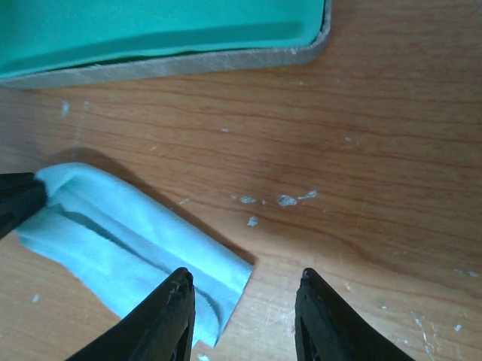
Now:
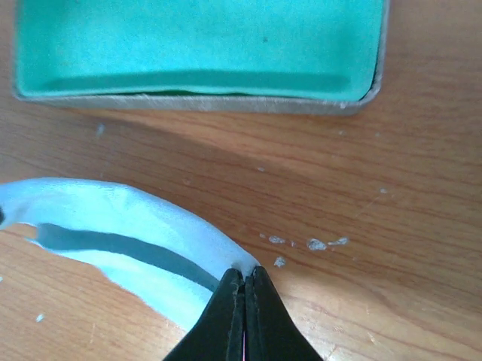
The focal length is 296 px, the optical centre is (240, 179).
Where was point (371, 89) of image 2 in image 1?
[321, 29]
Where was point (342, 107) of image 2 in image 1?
[293, 52]
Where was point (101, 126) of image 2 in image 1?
[65, 104]
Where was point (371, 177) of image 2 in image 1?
[335, 125]
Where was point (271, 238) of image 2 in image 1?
[242, 199]
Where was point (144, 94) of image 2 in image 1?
[97, 64]
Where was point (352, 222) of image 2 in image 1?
[319, 174]
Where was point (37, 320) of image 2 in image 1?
[33, 301]
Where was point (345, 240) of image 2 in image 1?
[314, 193]
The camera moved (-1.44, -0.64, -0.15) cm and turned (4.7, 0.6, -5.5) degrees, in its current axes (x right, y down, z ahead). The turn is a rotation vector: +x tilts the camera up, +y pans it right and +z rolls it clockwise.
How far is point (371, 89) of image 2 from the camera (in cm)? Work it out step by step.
Same point in image 1: (321, 29)
Lens distortion: small
With the camera's turn undone = (321, 29) rotated by (-4.7, -0.6, 5.5) degrees = (327, 67)
Shift in x = 327 - 371 = -44 px
Pixels from centre = 327 - 240 = 87 px
Depth = (focal length * move right - pixels from centre * move ahead) / shift = (296 * (-1.44) - 87 * (-0.15)) / (-44) = (-426.24 - (-13.05)) / (-44) = -413.19 / (-44) = 9.4 cm
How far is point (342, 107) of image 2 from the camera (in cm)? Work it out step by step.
Same point in image 1: (293, 52)
Lens distortion: small
With the camera's turn undone = (293, 52) rotated by (-4.7, -0.6, 5.5) degrees = (299, 85)
Shift in x = 299 - 342 = -43 px
Pixels from centre = 299 - 240 = 59 px
Depth = (focal length * move right - pixels from centre * move ahead) / shift = (296 * (-1.44) - 59 * (-0.15)) / (-43) = (-426.24 - (-8.85)) / (-43) = -417.39 / (-43) = 9.7 cm
